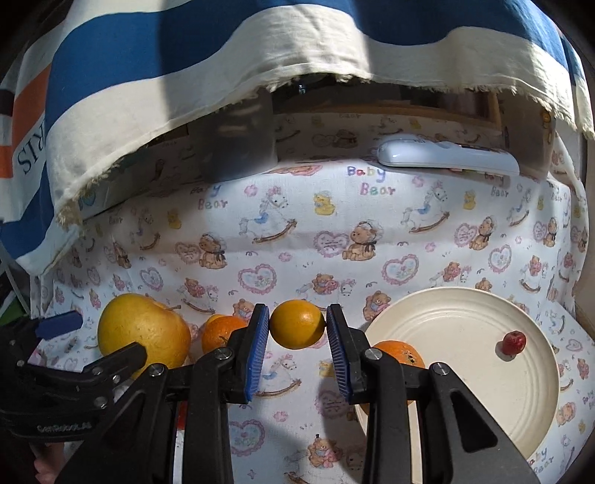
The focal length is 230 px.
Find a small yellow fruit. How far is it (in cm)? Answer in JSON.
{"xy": [296, 325], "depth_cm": 11.2}
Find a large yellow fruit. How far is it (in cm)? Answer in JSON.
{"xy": [131, 318], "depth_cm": 13.2}
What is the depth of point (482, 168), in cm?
13.3
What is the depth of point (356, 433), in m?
0.12
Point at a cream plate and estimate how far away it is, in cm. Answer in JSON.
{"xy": [455, 326], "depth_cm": 17.2}
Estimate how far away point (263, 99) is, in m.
0.17
